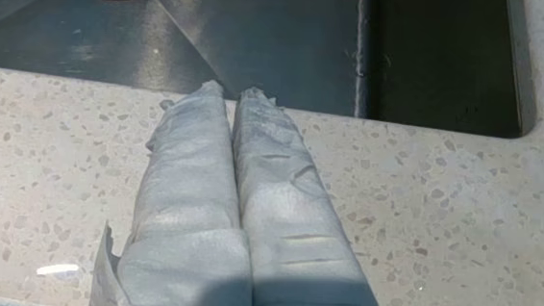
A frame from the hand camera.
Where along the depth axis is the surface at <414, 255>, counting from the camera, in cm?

Depth: 23.5 cm.

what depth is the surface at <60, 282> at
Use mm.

About 210 mm.

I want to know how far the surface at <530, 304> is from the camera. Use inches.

9.1 in from the camera.

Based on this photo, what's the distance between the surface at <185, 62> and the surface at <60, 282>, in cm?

About 32.1 cm apart.

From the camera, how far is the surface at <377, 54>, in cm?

51.2 cm.

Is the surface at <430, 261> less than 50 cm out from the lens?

Yep

